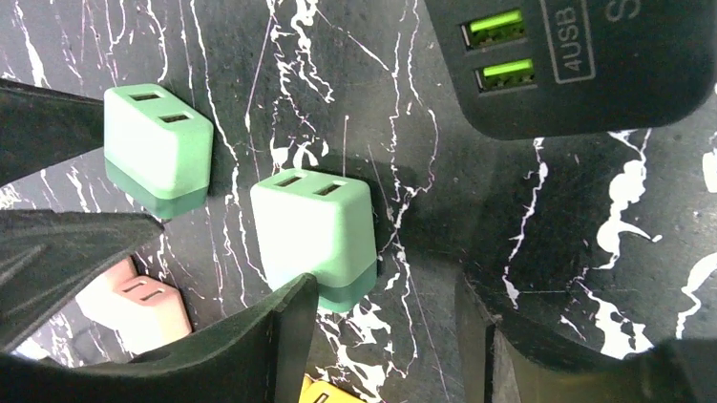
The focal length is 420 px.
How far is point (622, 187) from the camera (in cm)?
11.5
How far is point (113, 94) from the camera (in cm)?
16.6
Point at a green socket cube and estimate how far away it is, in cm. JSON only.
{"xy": [158, 134], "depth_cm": 16.4}
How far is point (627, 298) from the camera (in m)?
0.13
